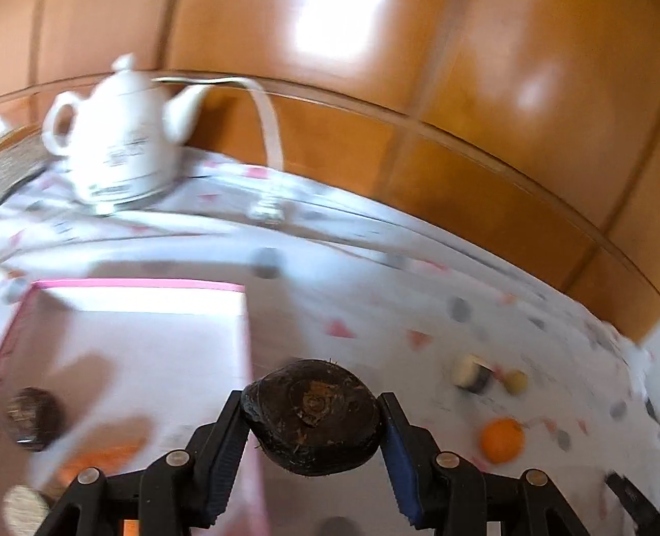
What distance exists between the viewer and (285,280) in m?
0.284

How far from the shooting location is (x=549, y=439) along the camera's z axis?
8.98 inches

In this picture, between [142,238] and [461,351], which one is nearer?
[142,238]

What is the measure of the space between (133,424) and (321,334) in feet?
0.519

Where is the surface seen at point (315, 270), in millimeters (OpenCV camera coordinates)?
(-14, 2, 297)

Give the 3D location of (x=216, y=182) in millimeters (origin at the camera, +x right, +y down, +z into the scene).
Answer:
(-157, -124, 409)

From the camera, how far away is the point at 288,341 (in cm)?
23.3

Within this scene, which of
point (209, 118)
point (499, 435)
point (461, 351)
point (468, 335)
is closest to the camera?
point (499, 435)

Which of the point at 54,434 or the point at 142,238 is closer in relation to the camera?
the point at 54,434

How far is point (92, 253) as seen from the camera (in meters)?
0.233

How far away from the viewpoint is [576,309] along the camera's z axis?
17.36 inches

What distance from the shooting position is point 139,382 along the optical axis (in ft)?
0.542

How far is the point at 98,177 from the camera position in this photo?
277 millimetres

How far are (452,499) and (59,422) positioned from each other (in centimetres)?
20.2

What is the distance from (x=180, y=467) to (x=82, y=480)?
0.097 ft

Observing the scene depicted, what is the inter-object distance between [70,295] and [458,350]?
358 mm

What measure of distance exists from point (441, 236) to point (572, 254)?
25.4cm

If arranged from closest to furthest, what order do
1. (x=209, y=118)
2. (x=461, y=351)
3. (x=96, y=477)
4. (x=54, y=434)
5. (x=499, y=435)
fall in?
(x=96, y=477) → (x=54, y=434) → (x=499, y=435) → (x=461, y=351) → (x=209, y=118)

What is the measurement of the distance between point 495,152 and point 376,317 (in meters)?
0.291

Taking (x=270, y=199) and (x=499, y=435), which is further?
(x=270, y=199)

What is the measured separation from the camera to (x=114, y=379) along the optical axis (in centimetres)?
16.0

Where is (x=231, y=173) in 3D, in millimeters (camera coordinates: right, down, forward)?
(-133, -135, 406)

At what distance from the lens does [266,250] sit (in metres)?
0.285
